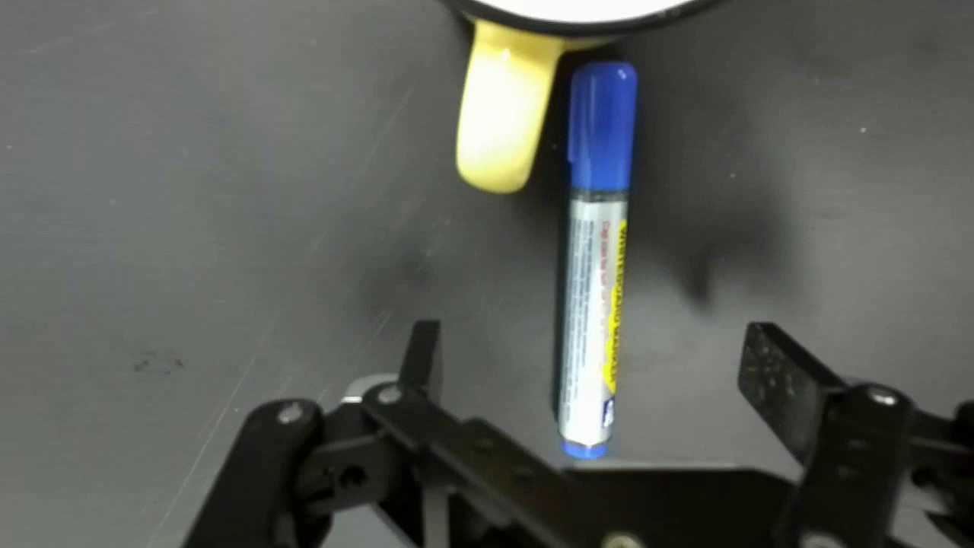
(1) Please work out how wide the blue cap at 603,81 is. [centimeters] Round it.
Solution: 2 centimetres.
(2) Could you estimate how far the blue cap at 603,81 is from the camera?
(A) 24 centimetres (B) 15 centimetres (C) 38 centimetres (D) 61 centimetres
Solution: B
